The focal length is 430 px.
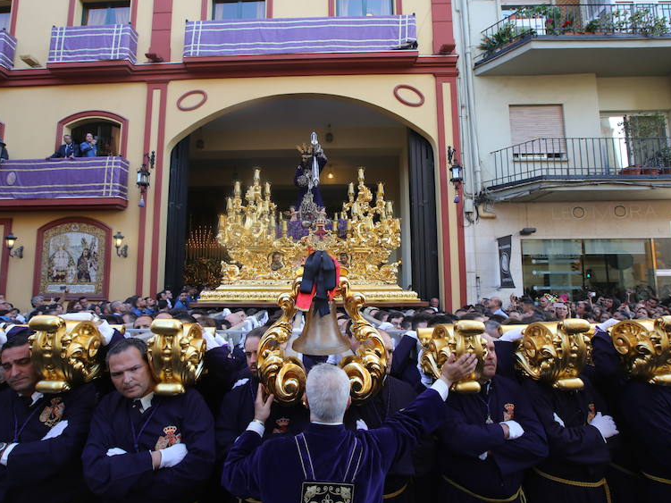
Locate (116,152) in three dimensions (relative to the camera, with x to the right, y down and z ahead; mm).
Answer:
(-6291, -2846, 12111)

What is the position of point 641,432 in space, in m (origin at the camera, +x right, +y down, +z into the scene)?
(1.87, 1.11, 2.69)

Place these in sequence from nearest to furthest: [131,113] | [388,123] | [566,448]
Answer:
[566,448]
[131,113]
[388,123]

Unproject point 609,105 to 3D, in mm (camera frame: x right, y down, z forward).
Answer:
(7651, -4072, 12125)

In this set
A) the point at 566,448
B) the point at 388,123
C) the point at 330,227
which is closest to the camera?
the point at 566,448

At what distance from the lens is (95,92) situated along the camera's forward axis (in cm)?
1197

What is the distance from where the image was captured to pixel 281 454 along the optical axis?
1879mm

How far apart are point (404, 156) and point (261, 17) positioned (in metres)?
6.14

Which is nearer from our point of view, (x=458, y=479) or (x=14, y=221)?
(x=458, y=479)

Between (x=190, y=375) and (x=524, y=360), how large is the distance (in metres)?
2.01

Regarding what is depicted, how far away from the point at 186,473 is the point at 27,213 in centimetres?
1227

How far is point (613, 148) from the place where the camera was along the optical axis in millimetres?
11690

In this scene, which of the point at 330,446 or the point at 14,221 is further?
the point at 14,221

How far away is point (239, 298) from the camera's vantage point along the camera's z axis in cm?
840

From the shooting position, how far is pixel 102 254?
37.3 ft

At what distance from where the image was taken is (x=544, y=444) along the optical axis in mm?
2534

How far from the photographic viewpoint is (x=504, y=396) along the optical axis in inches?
106

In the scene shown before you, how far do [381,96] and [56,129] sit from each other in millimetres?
9146

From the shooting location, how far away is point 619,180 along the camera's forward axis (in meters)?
10.2

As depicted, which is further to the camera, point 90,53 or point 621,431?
point 90,53

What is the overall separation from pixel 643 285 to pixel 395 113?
7852 millimetres

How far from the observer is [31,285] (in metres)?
11.3

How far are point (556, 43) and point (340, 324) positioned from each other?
1092 centimetres
